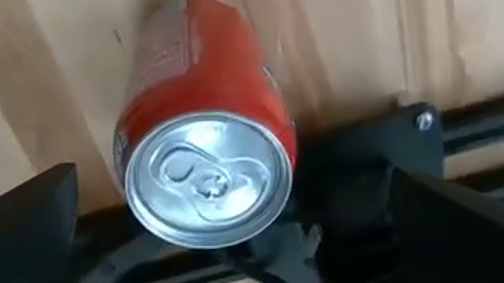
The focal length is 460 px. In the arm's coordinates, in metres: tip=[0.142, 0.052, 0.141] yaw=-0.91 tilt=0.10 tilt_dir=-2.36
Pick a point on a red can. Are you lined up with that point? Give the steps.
Red can: at (205, 138)
Going straight down, the gripper lands at: (235, 114)
Error right in the image ≈ -0.009 m
Error up in the image ≈ -0.007 m
Image right, in the arm's axes = (cos(yaw), sin(yaw)) = (cos(-0.91), sin(-0.91)) = (0.614, -0.790)
Image up, in the arm's axes = (-sin(yaw), cos(yaw)) = (0.790, 0.614)
Move = error right × image right + error up × image up = -0.009 × (0.614, -0.790) + (-0.007) × (0.790, 0.614) = (-0.011, 0.003) m
Goal = tip + move = (0.142, 0.052) + (-0.011, 0.003) = (0.131, 0.055) m
Length of the move = √((-0.011)² + 0.003²) = 0.011 m
Lined up (within 0.02 m)? 0.011 < 0.02, so yes
